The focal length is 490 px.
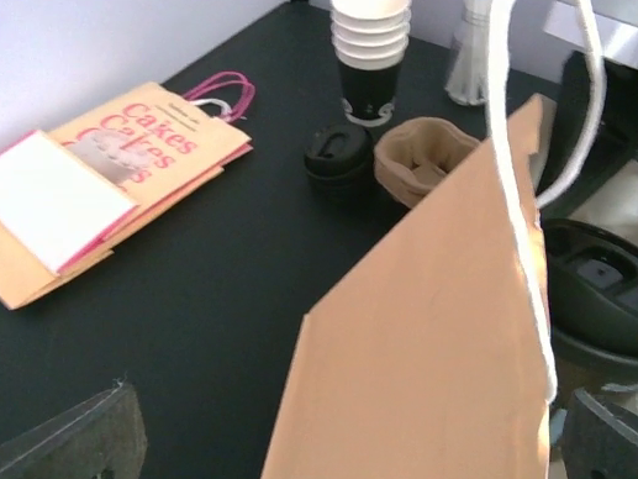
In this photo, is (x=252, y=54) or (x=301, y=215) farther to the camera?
(x=252, y=54)

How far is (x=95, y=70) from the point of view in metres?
0.668

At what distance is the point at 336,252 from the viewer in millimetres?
521

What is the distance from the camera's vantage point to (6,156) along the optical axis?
0.598m

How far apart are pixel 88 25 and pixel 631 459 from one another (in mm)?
725

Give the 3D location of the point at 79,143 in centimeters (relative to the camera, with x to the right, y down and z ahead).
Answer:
(-29.5, -11.8, 61.8)

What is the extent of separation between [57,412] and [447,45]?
763mm

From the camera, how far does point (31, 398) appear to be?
441 millimetres

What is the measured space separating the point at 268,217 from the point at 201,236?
0.076 metres

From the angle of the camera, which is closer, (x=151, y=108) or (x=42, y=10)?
(x=42, y=10)

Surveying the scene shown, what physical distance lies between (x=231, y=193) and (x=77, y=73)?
0.271 m

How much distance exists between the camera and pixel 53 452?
7.1 centimetres

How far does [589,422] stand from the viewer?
81mm

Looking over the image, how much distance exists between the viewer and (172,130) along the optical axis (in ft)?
2.081

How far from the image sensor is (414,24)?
2.724ft

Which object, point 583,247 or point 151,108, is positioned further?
point 151,108

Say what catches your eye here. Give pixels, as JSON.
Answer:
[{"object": "takeout coffee", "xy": [602, 287]}]

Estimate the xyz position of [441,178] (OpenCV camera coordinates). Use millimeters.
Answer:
(137, -68, 534)
